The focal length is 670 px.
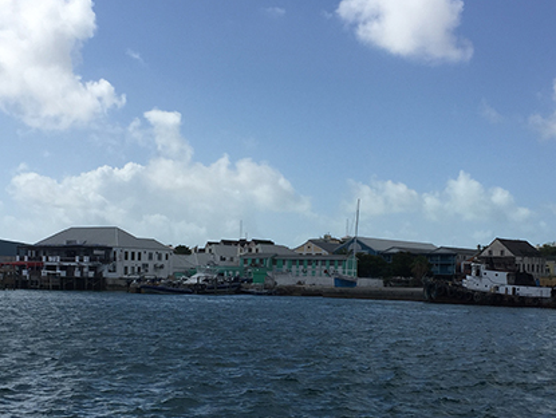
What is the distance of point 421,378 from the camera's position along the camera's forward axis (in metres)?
20.3

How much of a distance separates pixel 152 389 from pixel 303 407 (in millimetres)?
4352

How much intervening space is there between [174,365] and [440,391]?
869cm

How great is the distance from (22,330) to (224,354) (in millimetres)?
14033

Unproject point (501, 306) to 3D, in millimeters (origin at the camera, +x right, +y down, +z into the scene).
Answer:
(23362, 10303, 70683)

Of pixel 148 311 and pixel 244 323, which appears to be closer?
pixel 244 323

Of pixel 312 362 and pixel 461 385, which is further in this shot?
pixel 312 362

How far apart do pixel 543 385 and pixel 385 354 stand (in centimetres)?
789

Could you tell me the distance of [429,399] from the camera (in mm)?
16470

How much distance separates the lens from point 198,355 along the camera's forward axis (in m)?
24.4

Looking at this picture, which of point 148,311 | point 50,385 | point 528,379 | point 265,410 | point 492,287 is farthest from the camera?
point 492,287

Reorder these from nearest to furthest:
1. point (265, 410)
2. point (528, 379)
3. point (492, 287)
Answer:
point (265, 410) → point (528, 379) → point (492, 287)

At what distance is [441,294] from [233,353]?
55.0m

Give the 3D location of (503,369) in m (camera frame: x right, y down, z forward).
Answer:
(7.79, 5.59, 23.20)

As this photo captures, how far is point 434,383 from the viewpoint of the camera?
63.2ft

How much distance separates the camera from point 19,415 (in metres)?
13.4

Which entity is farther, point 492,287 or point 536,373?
point 492,287

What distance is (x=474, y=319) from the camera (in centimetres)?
5129

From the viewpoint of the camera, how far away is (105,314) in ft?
159

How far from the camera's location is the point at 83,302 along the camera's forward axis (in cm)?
6608

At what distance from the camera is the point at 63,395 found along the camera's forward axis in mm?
15846

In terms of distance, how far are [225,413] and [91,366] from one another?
28.4ft

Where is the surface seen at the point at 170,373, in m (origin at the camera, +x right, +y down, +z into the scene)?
(-3.26, 4.99, 19.95)
